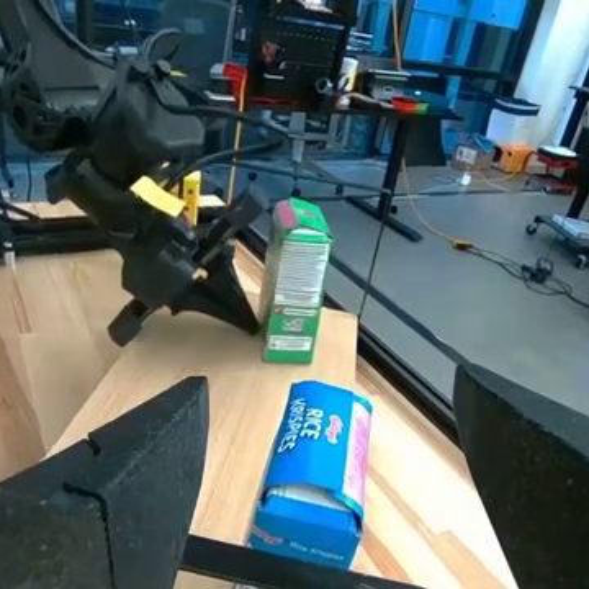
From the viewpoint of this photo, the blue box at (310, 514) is 0.174 meters away.
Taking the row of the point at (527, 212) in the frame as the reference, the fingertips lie below it.
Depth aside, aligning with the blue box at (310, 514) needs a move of 0.002 meters to the left and 0.073 meters down.
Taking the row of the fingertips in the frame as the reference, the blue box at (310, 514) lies below it.
